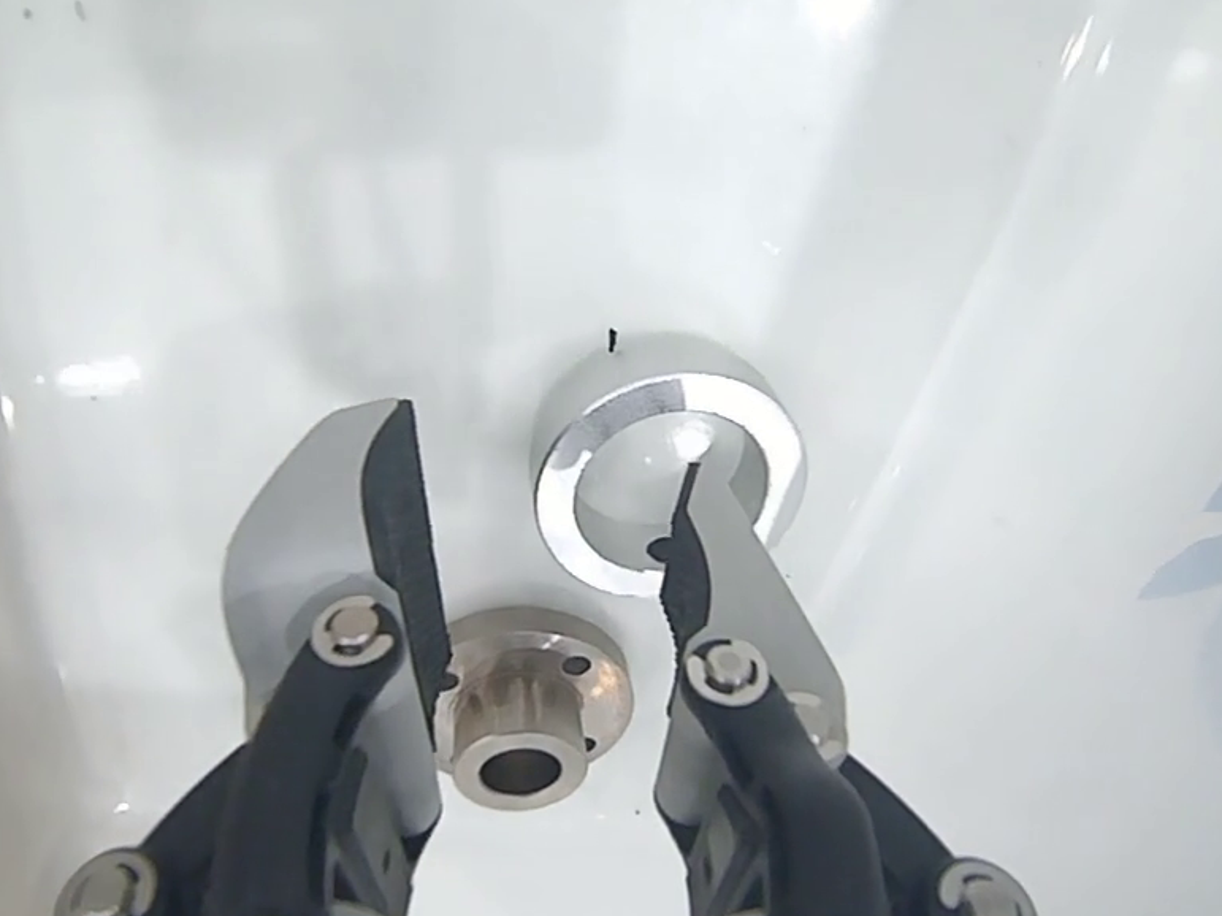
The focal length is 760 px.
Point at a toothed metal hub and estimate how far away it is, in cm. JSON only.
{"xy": [519, 729], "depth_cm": 15.9}
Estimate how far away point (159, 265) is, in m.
0.121
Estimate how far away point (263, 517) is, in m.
0.102
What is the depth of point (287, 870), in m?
0.067
